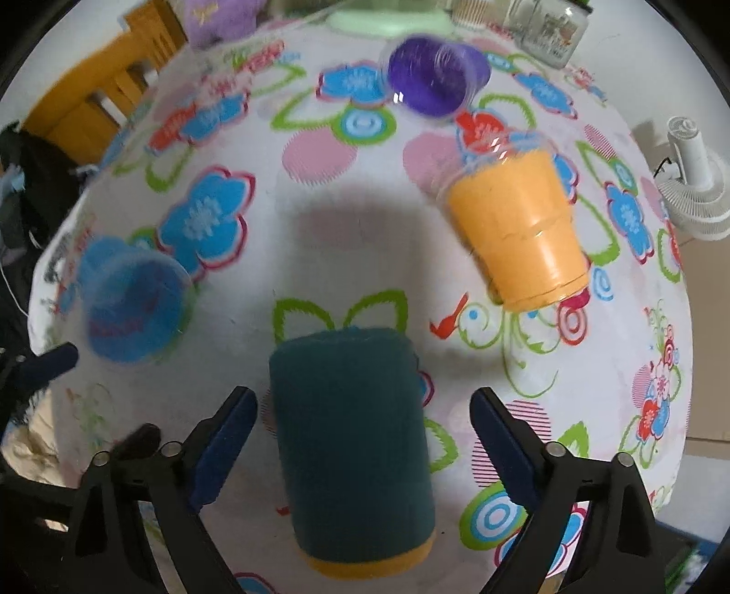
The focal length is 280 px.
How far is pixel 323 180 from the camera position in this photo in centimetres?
17.1

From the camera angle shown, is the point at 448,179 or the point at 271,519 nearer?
the point at 271,519

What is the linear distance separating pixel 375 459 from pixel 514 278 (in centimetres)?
10.3

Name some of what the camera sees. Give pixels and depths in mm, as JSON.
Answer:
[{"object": "purple cup", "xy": [433, 77], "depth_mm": 169}, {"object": "orange cup", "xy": [515, 236], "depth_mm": 111}, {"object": "teal cup", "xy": [350, 456], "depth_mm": 92}]

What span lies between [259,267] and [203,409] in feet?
0.315

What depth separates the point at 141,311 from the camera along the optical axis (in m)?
0.139

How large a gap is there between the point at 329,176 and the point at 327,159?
16 millimetres

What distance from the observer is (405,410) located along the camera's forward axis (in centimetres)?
10.1

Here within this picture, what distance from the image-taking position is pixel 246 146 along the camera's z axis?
7.07 inches

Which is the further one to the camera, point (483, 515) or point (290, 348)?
point (483, 515)

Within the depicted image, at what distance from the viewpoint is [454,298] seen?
0.156 meters

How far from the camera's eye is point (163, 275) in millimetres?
131

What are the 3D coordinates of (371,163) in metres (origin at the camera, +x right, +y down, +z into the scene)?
(0.006, -0.101, 0.172)

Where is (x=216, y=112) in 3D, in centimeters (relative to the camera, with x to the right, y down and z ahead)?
(-14.0, -19.1, 19.1)

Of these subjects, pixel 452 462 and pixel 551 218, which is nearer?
pixel 551 218

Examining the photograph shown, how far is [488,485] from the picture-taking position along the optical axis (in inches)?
5.34

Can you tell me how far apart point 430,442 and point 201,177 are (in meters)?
0.246

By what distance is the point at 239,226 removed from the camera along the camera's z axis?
167 mm
